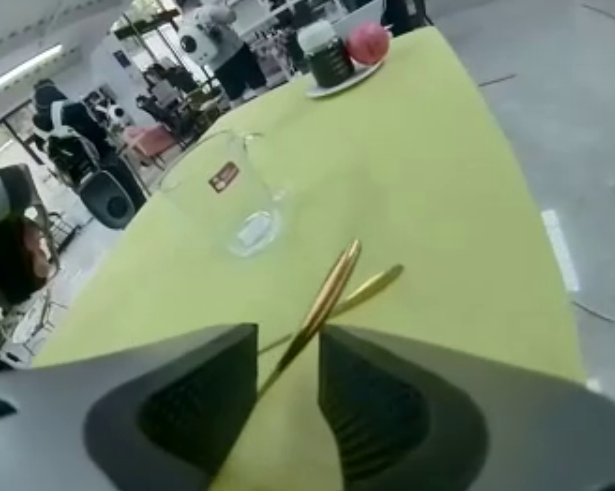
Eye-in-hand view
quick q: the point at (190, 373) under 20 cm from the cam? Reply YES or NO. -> YES
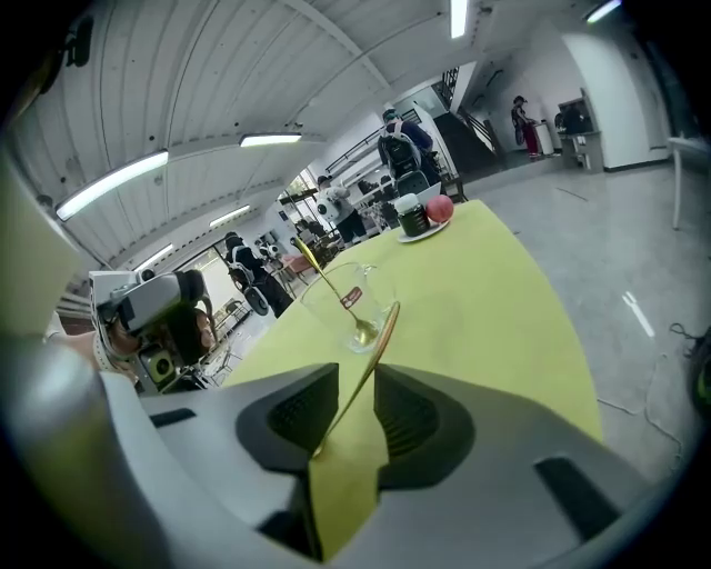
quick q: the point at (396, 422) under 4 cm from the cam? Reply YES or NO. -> NO
